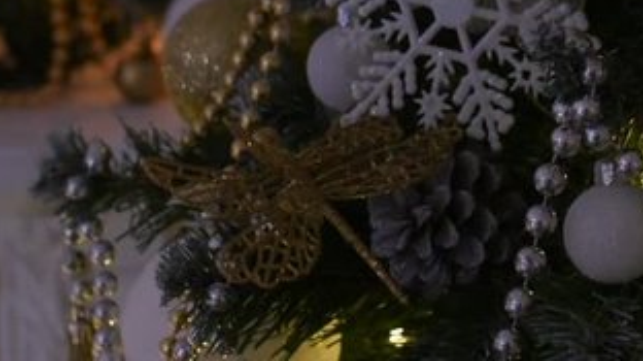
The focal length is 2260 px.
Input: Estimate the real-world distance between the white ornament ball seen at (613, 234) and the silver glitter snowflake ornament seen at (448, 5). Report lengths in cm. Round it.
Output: 13 cm
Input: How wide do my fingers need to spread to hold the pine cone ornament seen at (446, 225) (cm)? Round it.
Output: 6 cm
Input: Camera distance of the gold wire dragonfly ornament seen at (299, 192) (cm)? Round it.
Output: 94 cm
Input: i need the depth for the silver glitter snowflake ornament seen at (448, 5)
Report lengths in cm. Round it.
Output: 96 cm
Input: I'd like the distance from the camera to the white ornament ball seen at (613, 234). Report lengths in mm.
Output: 882 mm
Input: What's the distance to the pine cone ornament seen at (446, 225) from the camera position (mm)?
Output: 926 mm
